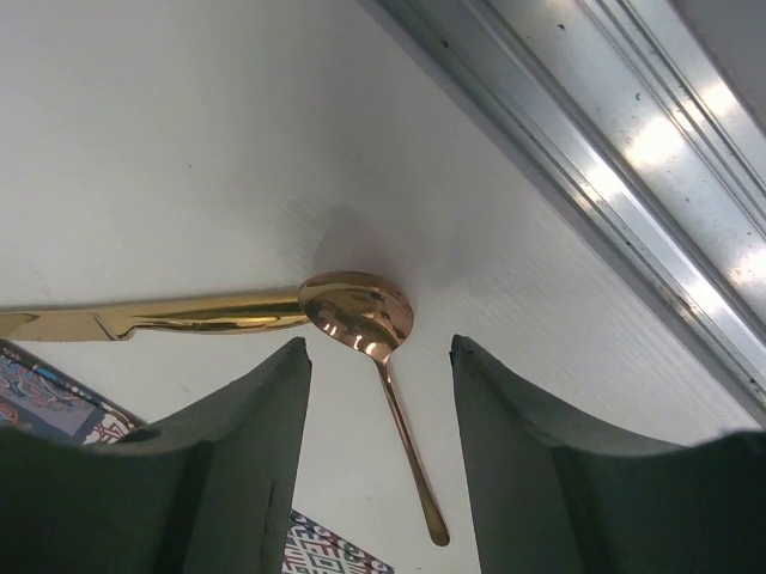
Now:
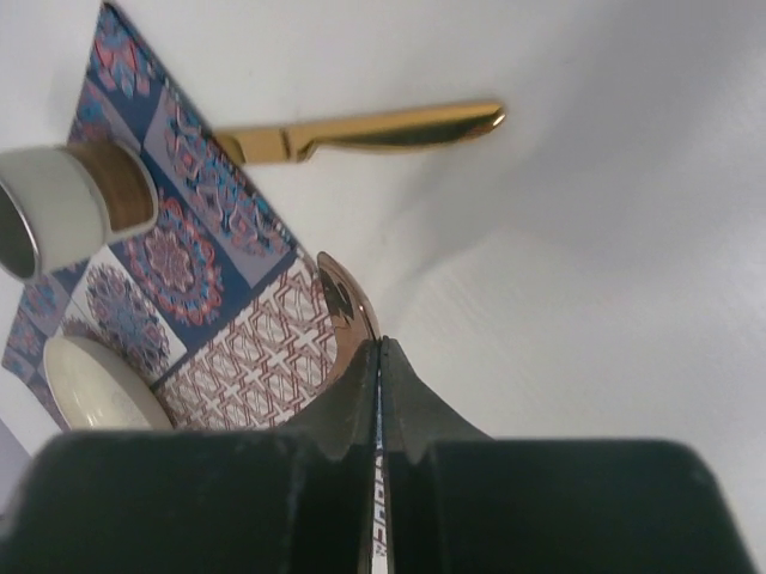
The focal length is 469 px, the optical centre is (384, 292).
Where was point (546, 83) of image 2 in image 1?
[274, 272]
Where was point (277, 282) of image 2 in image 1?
[95, 432]
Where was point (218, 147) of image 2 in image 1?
out of view
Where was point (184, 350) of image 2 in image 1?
hidden
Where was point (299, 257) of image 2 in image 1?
[108, 412]
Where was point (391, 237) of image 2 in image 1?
[189, 389]
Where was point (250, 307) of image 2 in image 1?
hidden
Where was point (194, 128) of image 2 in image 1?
out of view
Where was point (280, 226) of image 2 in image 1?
[77, 389]
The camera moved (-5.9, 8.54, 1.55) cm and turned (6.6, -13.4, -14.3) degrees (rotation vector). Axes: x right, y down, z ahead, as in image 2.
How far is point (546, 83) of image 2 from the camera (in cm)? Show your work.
In image 1: (274, 272)
Lens distortion: small
Without the rotation = (274, 272) rotated by (-6.6, 13.4, 14.3) degrees = (386, 313)
Disparity in y = 313 − 83 = 230 px
Pixels from centre = 313 − 292 = 21 px
Depth = (focal length × move down − pixels from centre × move ahead) / disparity = (469 × 8.54 − 21 × 1.55) / 230 = (4005.26 − 32.55) / 230 = 3972.71 / 230 = 17.3 cm
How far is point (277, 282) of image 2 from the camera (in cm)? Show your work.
In image 1: (95, 432)
Lens distortion: small
Without the rotation = (95, 432) rotated by (-6.6, 13.4, 14.3) degrees = (194, 415)
Disparity in y = 415 − 282 = 133 px
Pixels from centre = 415 − 292 = 123 px
Depth = (focal length × move down − pixels from centre × move ahead) / disparity = (469 × 8.54 − 123 × 1.55) / 133 = (4005.26 − 190.65) / 133 = 3814.61 / 133 = 28.7 cm
